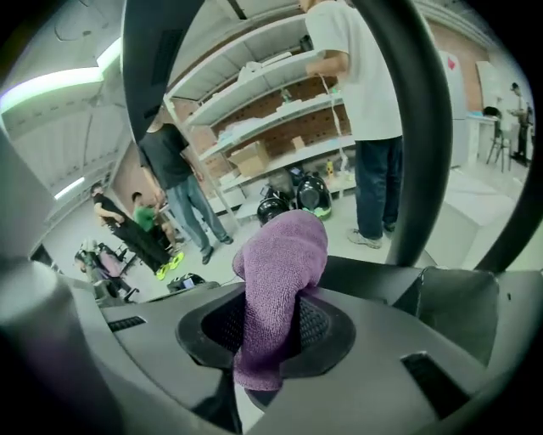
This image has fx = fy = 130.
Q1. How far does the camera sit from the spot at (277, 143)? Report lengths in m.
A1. 1.646 meters

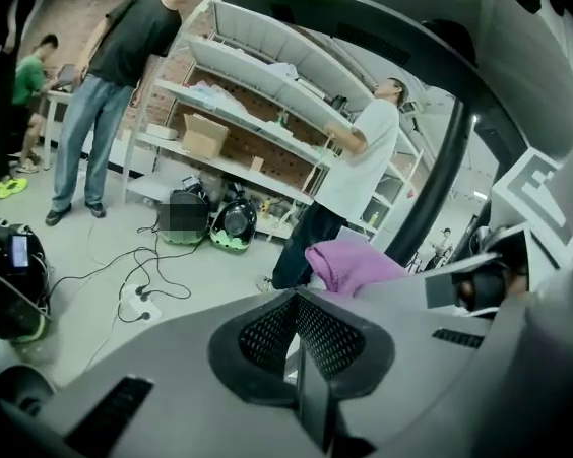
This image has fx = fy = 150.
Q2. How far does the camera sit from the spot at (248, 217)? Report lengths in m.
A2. 1.154 meters

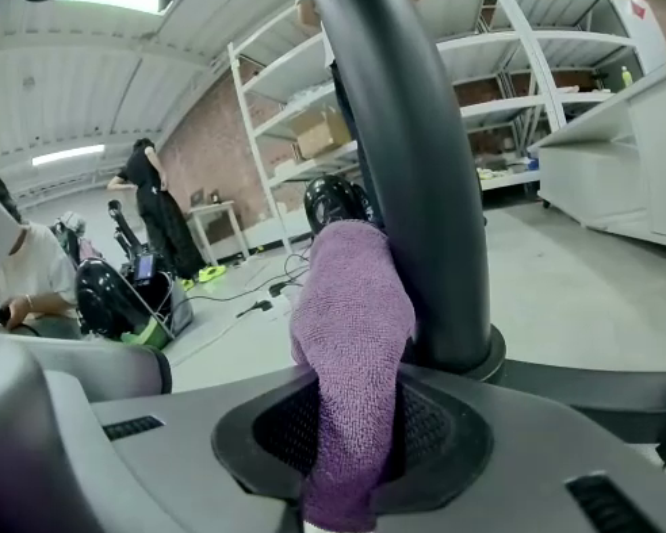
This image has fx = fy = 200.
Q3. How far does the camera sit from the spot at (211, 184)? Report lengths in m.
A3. 2.780 meters

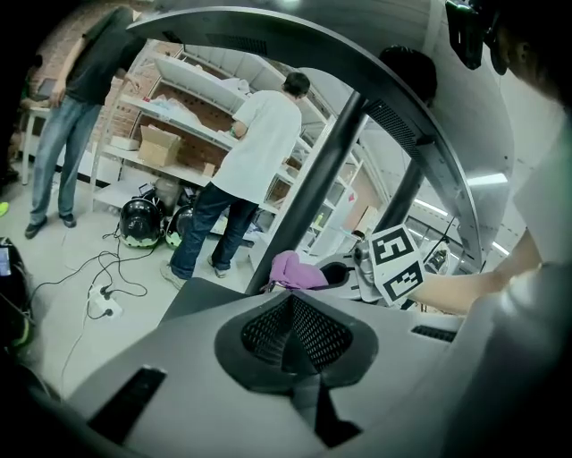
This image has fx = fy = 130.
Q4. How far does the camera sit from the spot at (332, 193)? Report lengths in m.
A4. 2.378 meters

